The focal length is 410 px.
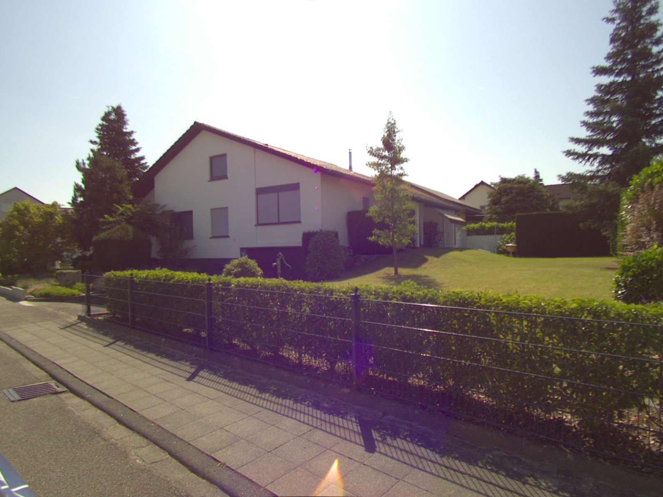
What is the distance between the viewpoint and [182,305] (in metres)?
6.44

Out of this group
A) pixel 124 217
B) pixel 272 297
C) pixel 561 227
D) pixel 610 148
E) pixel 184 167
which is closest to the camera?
pixel 272 297

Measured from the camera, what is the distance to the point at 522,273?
13175 mm

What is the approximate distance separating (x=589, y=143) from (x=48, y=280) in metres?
20.8

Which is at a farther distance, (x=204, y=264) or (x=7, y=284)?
(x=204, y=264)

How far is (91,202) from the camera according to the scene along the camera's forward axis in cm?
1966

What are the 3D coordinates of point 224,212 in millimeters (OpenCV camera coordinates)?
(-5199, -1703, 19818)

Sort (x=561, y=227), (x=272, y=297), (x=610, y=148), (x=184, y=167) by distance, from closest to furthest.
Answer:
(x=272, y=297) → (x=610, y=148) → (x=184, y=167) → (x=561, y=227)

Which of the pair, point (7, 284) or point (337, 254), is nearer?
point (337, 254)

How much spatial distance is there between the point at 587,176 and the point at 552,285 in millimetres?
8877

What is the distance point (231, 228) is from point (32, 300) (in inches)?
345

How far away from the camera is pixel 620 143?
15.0m

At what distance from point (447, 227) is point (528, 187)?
9865 millimetres

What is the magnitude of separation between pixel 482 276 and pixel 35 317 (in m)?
11.8

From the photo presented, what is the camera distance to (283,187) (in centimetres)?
1784

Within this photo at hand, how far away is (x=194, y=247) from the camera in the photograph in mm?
20742

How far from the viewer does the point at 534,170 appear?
46235 millimetres

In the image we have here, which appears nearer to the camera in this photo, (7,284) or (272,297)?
(272,297)

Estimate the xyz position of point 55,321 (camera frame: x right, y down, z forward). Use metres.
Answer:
(-5.96, 1.53, 8.69)

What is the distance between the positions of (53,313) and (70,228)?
11.2 meters

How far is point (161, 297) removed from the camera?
275 inches

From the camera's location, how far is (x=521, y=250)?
26.0 m

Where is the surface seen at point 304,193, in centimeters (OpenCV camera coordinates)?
(-114, -225, 1724)
